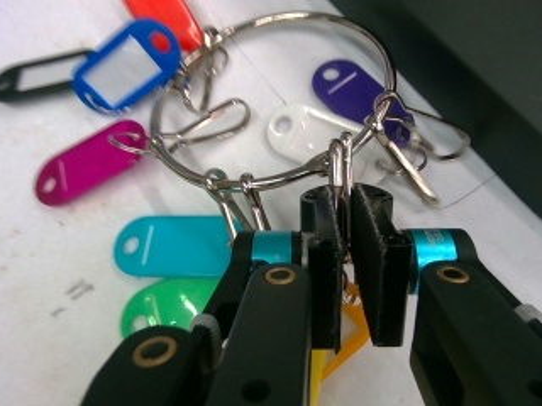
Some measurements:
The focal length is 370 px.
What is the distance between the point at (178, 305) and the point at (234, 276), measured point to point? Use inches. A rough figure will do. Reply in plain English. The distance from the point at (178, 305) to the point at (234, 276) is 2in.
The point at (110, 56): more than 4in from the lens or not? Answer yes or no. Yes.
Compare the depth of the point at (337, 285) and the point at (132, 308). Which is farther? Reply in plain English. Of the point at (337, 285) and the point at (132, 308), the one with the larger depth is the point at (132, 308).
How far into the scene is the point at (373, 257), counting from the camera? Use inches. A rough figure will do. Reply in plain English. Looking through the camera, the point at (373, 257) is about 3in away.
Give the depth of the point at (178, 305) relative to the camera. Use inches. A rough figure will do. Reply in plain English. The camera depth at the point at (178, 305) is 5in.
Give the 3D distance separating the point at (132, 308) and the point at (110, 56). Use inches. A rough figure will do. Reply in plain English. The point at (132, 308) and the point at (110, 56) are 4in apart.
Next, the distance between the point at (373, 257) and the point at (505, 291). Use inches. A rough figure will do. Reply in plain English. From the point at (373, 257) to the point at (505, 291) it is 1in.
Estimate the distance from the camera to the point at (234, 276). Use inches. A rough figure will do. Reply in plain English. The z-distance from the camera to the point at (234, 276) is 3in.
